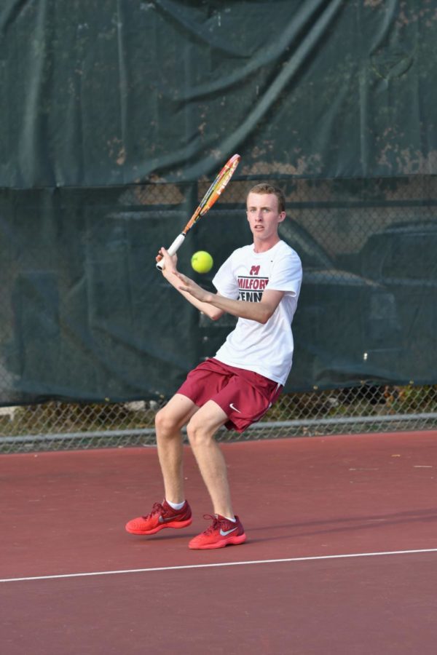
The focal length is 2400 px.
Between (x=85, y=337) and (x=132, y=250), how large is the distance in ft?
2.03

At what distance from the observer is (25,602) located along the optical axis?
8.73 metres

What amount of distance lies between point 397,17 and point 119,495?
14.2 feet

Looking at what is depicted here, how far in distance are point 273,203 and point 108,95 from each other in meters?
4.58

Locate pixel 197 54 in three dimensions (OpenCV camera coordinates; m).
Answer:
(-0.13, -1.71, 15.04)

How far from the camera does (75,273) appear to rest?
14961 mm

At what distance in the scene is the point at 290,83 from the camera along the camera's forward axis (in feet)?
50.0

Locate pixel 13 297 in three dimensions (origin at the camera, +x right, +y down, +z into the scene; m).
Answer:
(-1.26, -0.19, 14.81)

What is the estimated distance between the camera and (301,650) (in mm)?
7500

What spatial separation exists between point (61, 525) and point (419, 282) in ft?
16.3

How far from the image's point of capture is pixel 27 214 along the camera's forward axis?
14844 mm

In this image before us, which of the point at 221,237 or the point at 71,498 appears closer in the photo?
the point at 71,498

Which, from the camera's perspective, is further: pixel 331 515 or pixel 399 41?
pixel 399 41

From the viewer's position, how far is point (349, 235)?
15.5 m

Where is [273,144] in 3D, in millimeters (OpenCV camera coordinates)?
(348, -1159, 15195)

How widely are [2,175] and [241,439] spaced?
2.50m

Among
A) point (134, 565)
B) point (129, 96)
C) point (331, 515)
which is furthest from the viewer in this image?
point (129, 96)

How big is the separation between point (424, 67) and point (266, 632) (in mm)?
8178

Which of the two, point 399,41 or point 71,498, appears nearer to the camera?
point 71,498

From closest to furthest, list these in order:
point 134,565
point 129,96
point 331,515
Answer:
point 134,565, point 331,515, point 129,96

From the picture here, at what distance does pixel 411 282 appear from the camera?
15.7 m

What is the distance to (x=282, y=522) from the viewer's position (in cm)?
1127

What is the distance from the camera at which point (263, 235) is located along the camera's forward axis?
10484 mm
